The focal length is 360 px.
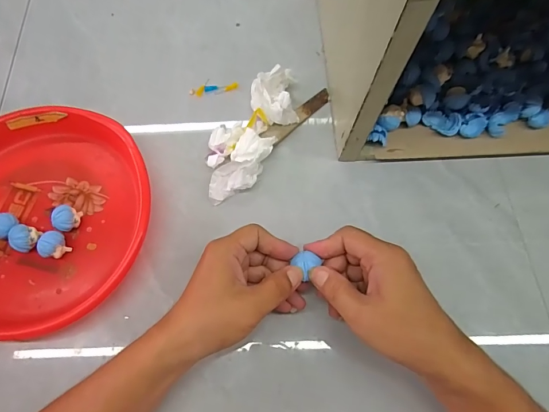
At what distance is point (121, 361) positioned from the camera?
278 millimetres

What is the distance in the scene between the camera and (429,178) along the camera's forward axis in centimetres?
42.6

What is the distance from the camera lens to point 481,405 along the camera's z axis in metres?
0.274

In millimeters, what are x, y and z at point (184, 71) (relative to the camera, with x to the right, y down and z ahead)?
(-119, -177, 471)

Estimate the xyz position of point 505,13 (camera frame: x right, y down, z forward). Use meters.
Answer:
(0.279, -0.234, 0.471)

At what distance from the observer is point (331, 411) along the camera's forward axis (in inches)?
13.28

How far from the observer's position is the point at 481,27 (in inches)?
17.92

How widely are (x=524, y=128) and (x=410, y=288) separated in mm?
280

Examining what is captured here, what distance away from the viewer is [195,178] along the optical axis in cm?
41.3

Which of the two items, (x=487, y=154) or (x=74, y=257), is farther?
(x=487, y=154)

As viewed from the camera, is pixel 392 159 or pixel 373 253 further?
pixel 392 159

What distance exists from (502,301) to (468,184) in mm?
127

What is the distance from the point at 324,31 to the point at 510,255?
0.356m

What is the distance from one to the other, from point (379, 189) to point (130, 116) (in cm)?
31.7

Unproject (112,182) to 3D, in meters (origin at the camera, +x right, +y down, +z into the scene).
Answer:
(-0.186, -0.027, 0.403)

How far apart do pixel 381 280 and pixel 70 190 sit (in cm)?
34.1

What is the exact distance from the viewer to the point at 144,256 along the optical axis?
38.1 centimetres

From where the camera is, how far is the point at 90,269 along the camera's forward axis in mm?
369

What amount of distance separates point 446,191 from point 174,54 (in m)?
0.381

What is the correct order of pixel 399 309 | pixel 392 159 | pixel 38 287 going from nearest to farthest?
pixel 399 309 → pixel 38 287 → pixel 392 159

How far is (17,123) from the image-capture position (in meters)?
0.404

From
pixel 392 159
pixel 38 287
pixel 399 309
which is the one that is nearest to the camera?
pixel 399 309
